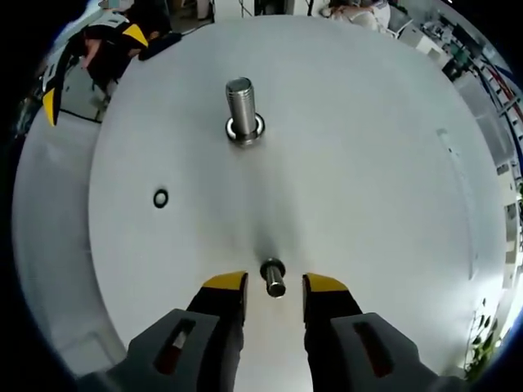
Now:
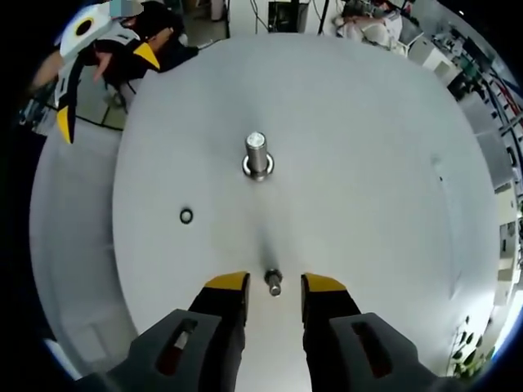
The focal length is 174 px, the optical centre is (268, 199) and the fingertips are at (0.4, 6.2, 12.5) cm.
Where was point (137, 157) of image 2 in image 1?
[116, 140]
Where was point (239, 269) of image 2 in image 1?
[235, 268]
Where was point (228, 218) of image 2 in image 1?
[211, 197]
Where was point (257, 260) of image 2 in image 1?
[251, 250]
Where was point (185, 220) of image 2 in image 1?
[159, 203]
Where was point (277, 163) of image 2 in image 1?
[268, 131]
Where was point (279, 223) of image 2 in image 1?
[275, 199]
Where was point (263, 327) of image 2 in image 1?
[262, 327]
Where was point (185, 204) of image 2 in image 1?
[160, 184]
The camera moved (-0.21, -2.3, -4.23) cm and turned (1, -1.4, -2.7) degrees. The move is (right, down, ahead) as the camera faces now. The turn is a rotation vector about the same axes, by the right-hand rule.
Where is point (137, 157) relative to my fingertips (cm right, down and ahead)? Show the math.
Match in image 1: (116, 140)
Lens distortion: too large to triangulate
Depth ≈ 21.5 cm
Right of the camera ≈ -20.9 cm
Down from the camera ≈ -6.8 cm
From the fingertips = (right, down, depth) - fingertips = (-20.9, -6.8, 21.5) - (0.4, 6.2, 12.5) = (-21.3, -13.0, 9.0) cm
Between the fingers? no
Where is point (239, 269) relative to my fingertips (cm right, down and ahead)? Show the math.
Match in image 1: (235, 268)
Lens distortion: small
With the camera's turn undone = (235, 268) rotated by (-1, 1.4, 2.7) degrees = (236, 270)
Shift in x = 236 - 239 = -3 px, too small to triangulate
Depth ≈ 17.9 cm
Right of the camera ≈ -3.2 cm
Down from the camera ≈ 7.8 cm
From the fingertips = (right, down, depth) - fingertips = (-3.2, 7.8, 17.9) - (0.4, 6.2, 12.5) = (-3.6, 1.6, 5.4) cm
Between the fingers? no
